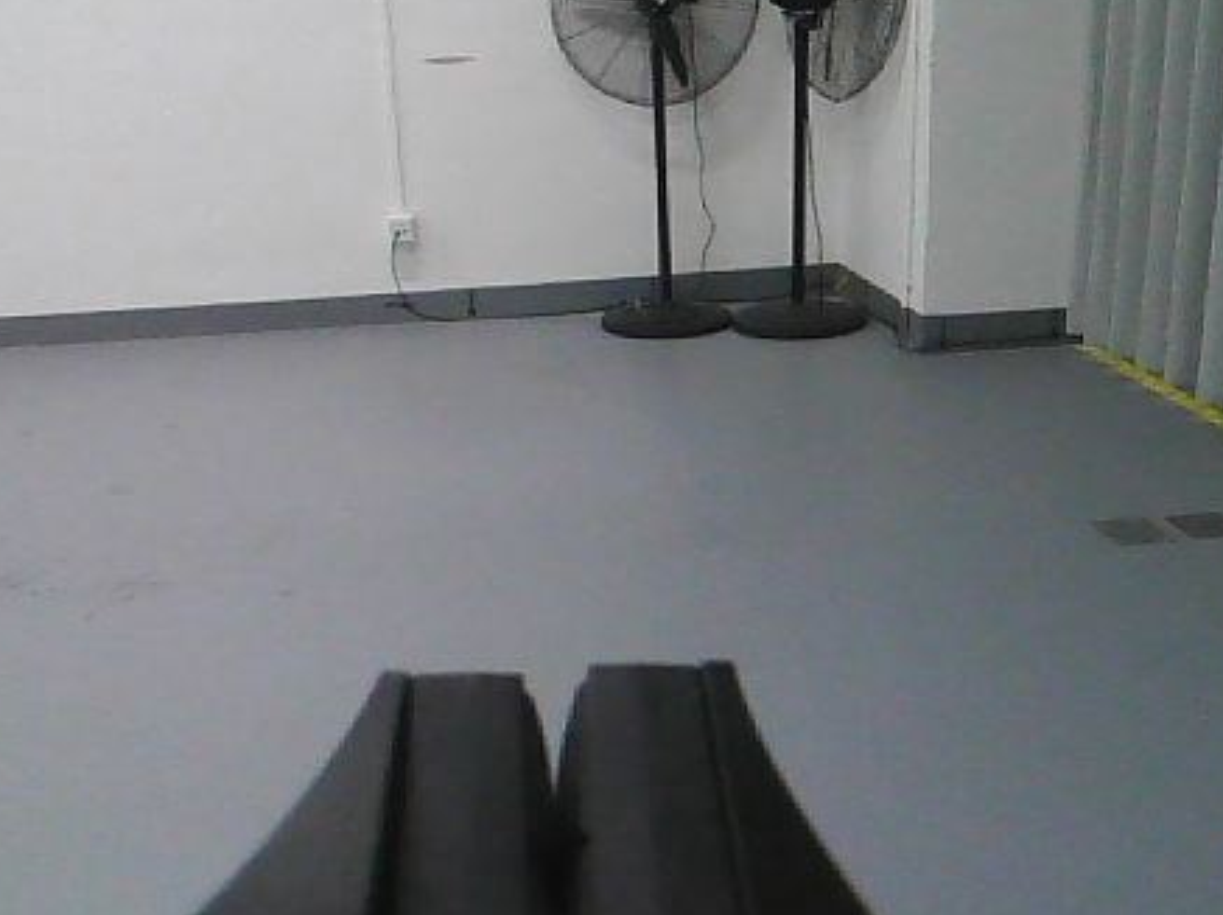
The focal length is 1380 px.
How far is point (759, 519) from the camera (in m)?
2.661
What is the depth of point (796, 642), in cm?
216.3
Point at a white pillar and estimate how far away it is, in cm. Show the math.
Pixel: (1008, 54)
Endpoints: (919, 58), (1084, 58)
Apparent size = 1084 - 919 = 165 px
Real size ≈ 41.2 cm
Distance from the camera = focal length * real size / apparent size = 1380 * 41.2 / 165 = 344.6 cm
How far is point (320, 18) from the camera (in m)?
4.089
